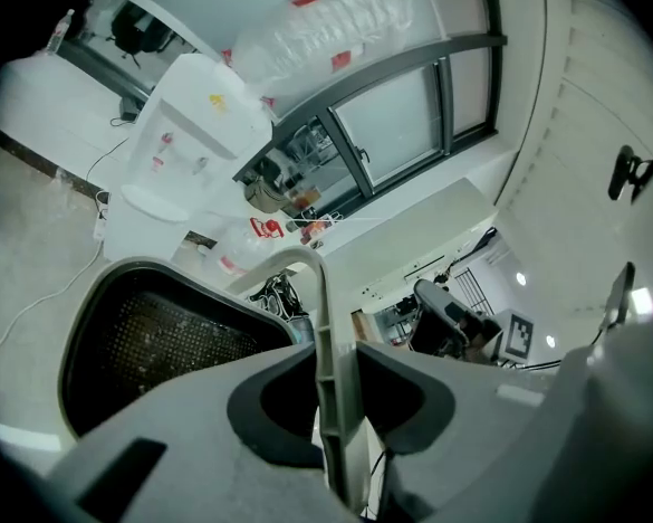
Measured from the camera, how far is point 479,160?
103.0 cm

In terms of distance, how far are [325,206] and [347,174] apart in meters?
0.388

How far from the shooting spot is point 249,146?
1.202ft

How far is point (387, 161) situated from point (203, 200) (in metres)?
1.347

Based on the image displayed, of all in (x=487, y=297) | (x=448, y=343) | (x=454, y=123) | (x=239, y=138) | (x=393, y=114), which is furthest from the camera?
(x=487, y=297)

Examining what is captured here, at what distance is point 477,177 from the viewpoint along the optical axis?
1129mm

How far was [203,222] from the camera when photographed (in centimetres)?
83.5

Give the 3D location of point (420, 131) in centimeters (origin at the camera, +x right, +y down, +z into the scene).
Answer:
(72.5, -103.1, 101.3)

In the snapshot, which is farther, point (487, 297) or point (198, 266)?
point (487, 297)

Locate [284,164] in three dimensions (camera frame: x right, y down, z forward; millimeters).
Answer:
(-353, -785, 1249)

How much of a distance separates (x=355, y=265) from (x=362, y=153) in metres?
0.869

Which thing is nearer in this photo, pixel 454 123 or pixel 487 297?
pixel 454 123

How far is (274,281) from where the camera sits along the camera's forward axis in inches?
52.66

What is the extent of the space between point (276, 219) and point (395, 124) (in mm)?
1114

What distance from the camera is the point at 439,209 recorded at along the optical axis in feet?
3.722

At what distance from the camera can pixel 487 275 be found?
5604 millimetres

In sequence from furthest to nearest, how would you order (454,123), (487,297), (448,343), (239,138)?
1. (487,297)
2. (454,123)
3. (239,138)
4. (448,343)

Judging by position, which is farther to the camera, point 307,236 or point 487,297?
point 487,297

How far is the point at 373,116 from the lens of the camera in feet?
2.870

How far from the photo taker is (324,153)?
3.997ft

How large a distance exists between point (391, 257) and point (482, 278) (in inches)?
307.15

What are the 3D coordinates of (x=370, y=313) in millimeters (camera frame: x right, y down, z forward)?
(623, 753, 2325)

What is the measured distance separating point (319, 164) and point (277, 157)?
0.360 m
